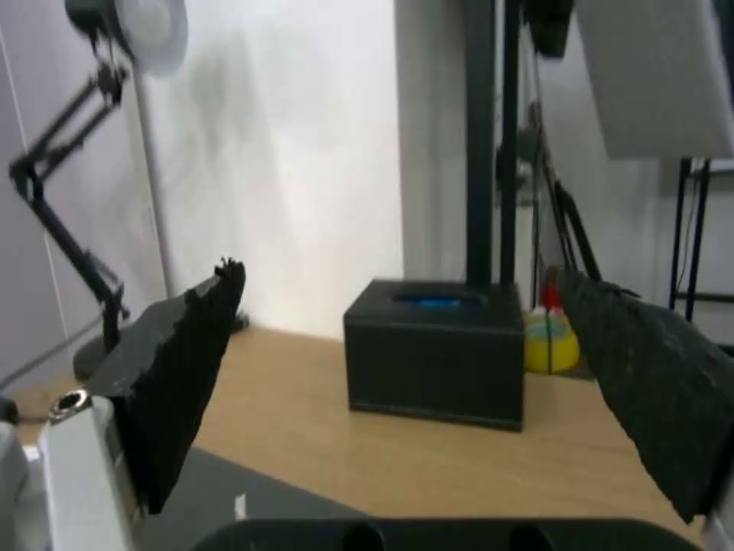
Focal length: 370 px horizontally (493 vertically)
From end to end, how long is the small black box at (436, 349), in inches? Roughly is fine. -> 8
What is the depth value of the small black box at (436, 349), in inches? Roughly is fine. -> 16
